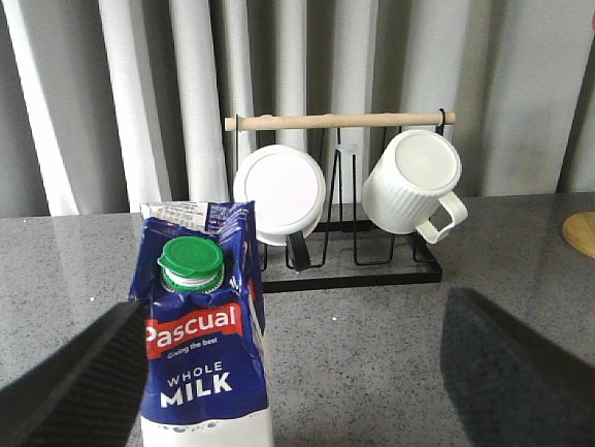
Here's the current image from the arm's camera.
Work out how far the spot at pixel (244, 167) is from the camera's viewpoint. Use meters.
approximately 0.469 meters
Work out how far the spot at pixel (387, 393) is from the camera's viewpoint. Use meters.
approximately 0.427 meters
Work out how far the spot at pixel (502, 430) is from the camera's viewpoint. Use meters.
approximately 0.090 meters
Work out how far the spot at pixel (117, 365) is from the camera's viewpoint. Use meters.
approximately 0.096 meters
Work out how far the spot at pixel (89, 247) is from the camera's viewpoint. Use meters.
approximately 0.633 meters
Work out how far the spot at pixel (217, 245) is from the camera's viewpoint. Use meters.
approximately 0.281 meters
